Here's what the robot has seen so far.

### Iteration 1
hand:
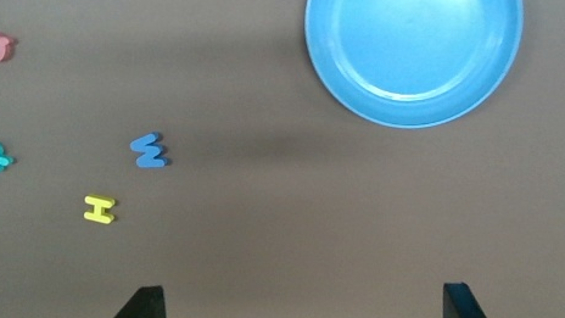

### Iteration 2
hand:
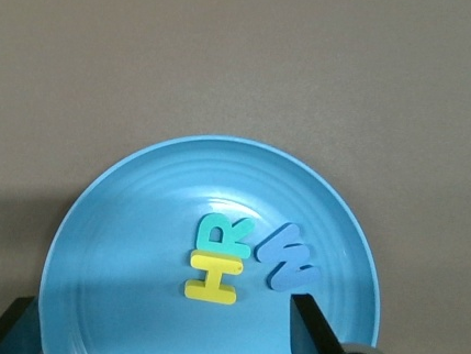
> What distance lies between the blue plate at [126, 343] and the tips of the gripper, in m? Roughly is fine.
0.11
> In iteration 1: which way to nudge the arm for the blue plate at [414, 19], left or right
right
